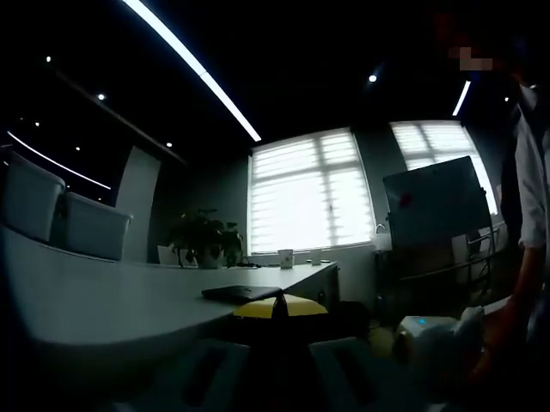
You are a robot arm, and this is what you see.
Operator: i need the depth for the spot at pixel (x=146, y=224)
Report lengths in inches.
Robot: 93.5 in
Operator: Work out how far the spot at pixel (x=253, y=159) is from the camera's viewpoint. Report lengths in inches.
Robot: 117.0 in
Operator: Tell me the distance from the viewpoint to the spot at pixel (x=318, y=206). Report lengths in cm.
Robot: 236.6 cm
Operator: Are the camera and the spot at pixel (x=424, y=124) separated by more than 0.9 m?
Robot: yes
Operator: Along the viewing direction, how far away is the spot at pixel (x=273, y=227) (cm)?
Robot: 251.6 cm
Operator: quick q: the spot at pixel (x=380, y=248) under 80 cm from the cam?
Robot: no
